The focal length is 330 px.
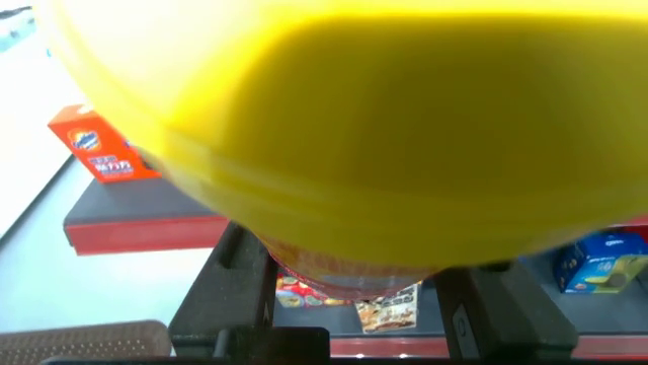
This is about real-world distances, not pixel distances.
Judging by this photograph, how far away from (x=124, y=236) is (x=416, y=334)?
1.756ft

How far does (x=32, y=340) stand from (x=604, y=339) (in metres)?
0.831

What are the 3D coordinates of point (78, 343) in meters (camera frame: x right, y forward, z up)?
(-0.266, 0.354, -0.170)

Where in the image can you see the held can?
(344, 121)

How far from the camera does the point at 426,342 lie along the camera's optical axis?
2.067 feet

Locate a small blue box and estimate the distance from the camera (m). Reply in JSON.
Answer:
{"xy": [597, 258], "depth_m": 0.543}

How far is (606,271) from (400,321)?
364 mm

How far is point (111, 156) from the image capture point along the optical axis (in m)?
0.410

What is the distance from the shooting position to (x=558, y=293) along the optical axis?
0.617m

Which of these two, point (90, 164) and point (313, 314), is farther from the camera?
point (313, 314)

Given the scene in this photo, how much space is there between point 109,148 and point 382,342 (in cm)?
56.7

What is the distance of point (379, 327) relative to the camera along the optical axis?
0.630 metres

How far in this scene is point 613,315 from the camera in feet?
1.898

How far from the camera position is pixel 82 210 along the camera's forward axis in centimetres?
40.3

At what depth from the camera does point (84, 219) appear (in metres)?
0.392

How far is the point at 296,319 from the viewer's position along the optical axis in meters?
0.678

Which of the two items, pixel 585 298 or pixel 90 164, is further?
pixel 585 298

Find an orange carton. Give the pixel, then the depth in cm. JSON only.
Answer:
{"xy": [96, 142], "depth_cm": 39.5}

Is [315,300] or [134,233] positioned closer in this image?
[134,233]

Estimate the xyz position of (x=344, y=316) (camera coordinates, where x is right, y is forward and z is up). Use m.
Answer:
(0.043, 0.671, -0.266)
